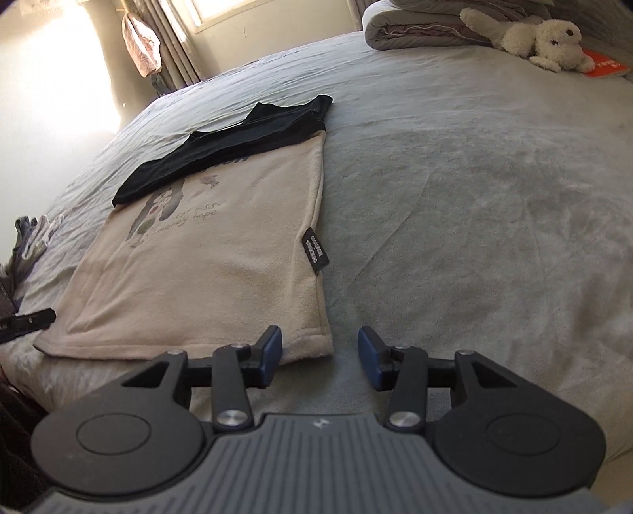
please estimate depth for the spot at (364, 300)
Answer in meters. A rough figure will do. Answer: 0.18 meters
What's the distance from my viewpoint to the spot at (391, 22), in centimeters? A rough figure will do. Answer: 59 centimeters
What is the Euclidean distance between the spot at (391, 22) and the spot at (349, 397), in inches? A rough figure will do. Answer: 35 inches
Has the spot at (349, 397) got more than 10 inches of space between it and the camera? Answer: no
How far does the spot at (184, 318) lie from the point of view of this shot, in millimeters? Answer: 205 millimeters
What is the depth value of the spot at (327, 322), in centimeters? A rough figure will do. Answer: 17 centimeters
